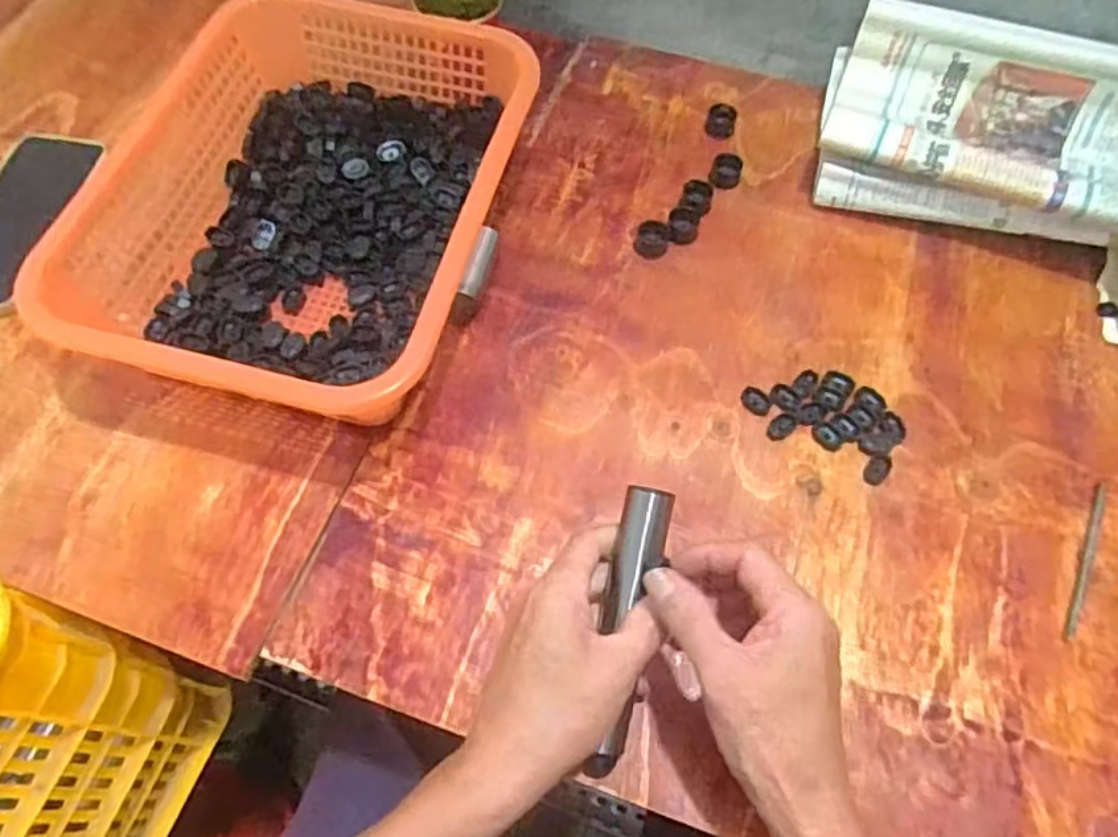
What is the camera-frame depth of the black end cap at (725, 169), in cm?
60.6
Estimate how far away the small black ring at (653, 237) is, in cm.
57.7
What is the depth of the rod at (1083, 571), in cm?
46.6
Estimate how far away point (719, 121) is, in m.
0.625
